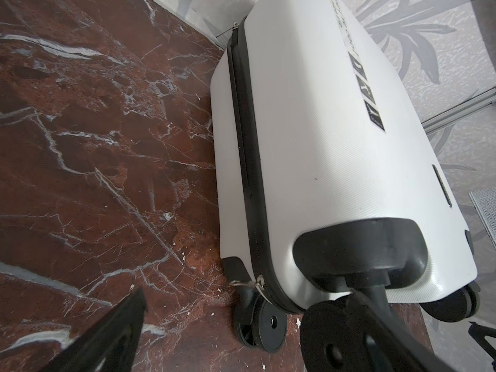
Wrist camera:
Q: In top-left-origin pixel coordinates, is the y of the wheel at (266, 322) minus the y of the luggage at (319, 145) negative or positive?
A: positive
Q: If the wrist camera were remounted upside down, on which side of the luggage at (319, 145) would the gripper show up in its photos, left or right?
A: right
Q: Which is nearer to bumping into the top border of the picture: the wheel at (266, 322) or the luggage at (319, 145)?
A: the luggage
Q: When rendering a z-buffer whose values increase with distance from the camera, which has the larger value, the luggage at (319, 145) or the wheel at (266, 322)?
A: the wheel
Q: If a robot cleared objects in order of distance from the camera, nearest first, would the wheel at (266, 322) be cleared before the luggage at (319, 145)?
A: no
